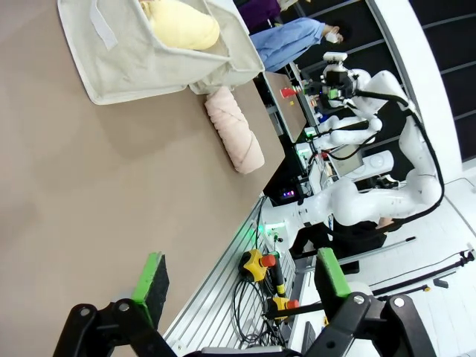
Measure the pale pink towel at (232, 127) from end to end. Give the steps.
Physical span ≈ 20.7 cm
Endpoints: (215, 92), (253, 169)
Apparent span = √((253 − 215)² + (169 − 92)²) = 86 px
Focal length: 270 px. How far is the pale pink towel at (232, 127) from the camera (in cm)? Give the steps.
Depth = focal length × physical span ÷ apparent span = 270 × 20.7 ÷ 86 = 65.0 cm
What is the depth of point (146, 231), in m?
0.360
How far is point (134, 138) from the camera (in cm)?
39.6
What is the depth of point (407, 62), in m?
3.183
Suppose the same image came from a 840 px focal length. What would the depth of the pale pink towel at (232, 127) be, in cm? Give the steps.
Depth = focal length × physical span ÷ apparent span = 840 × 20.7 ÷ 86 = 202.2 cm
